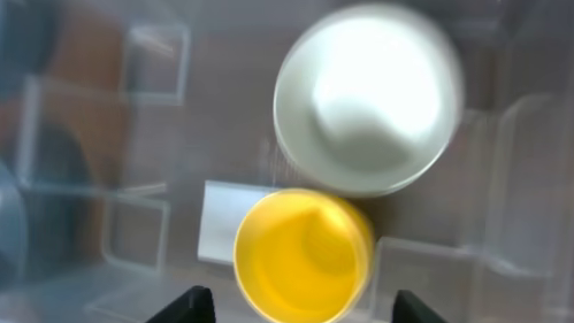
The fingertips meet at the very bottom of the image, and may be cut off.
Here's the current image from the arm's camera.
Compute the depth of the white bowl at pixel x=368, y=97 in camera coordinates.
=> Roughly 25.8 cm
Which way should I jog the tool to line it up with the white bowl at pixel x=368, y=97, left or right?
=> Right
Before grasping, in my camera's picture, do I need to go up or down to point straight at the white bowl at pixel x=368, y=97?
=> Up
